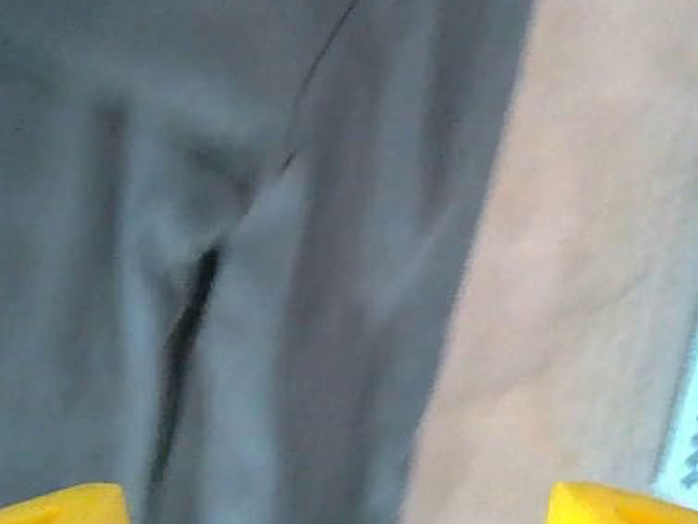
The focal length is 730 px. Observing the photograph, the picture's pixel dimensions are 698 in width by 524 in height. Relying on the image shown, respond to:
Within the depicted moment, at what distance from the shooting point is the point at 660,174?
1.359 feet

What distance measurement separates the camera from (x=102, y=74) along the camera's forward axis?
194mm

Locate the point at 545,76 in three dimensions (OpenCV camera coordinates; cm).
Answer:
(8.7, -8.3, 32.4)

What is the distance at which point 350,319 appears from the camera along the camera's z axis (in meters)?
0.276

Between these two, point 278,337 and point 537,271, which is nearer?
point 278,337

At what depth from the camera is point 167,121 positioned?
209 millimetres

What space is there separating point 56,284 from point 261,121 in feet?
0.264

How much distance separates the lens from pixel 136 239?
0.211m

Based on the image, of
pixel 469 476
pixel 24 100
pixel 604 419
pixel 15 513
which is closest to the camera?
pixel 15 513

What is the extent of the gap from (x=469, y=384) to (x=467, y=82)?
0.446 feet

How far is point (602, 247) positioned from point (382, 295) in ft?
0.531

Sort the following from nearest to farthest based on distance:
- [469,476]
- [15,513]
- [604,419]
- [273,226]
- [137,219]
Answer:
[15,513]
[137,219]
[273,226]
[469,476]
[604,419]

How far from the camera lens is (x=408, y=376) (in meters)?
0.305

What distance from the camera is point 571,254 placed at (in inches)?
14.53

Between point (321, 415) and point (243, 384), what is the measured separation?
41 millimetres

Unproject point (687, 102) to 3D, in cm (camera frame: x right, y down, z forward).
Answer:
(19.4, -9.2, 41.8)

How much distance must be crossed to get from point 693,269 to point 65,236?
0.405 metres

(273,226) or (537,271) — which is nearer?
(273,226)

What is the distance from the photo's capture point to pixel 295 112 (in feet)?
0.783

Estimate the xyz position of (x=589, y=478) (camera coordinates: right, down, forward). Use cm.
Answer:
(14.3, 12.8, 43.6)

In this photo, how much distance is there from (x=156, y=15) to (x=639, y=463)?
42.2 centimetres

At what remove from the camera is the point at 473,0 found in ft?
0.926
